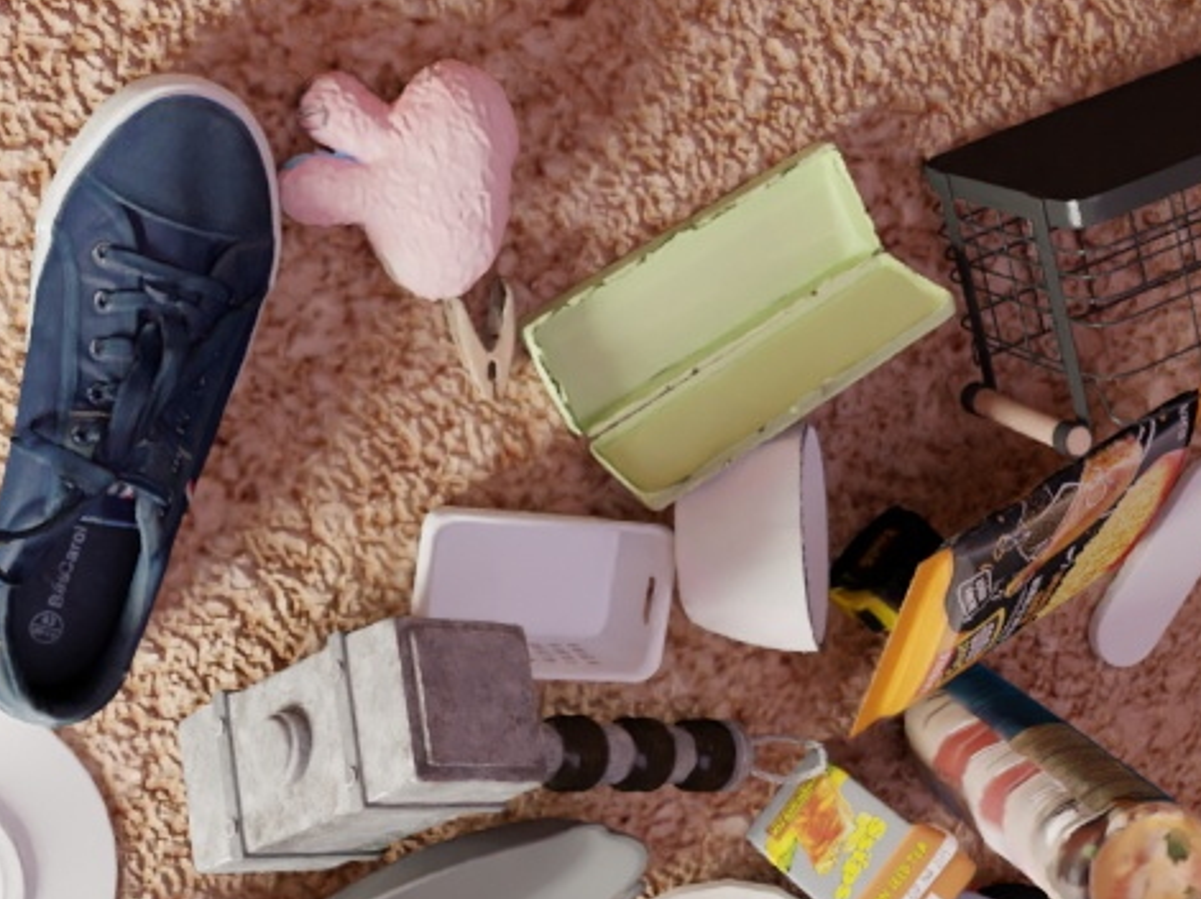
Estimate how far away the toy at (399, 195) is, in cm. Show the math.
Edge pixels: (439, 61), (437, 302)
True size: about 10.9 cm
Size in pixels = sqrt((439 - 437)^2 + (302 - 61)^2) = 241 px
Focal length: about 2340 px
Distance = focal length * true size / size in pixels = 2340 * 10.9 / 241 = 105.8 cm
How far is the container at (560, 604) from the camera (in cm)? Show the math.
Edge pixels: (413, 587), (671, 607)
True size: about 12.6 cm
Size in pixels = sqrt((671 - 413)^2 + (607 - 587)^2) = 259 px
Distance = focal length * true size / size in pixels = 2340 * 12.6 / 259 = 113.8 cm
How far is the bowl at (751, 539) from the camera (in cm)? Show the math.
Edge pixels: (787, 431), (787, 652)
True size: about 11.0 cm
Size in pixels = 652 - 431 = 221 px
Distance = focal length * true size / size in pixels = 2340 * 11.0 / 221 = 116.5 cm
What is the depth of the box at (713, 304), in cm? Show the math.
Edge pixels: (568, 426), (877, 231)
True size: about 18.0 cm
Size in pixels = sqrt((877 - 568)^2 + (426 - 231)^2) = 365 px
Distance = focal length * true size / size in pixels = 2340 * 18.0 / 365 = 115.4 cm
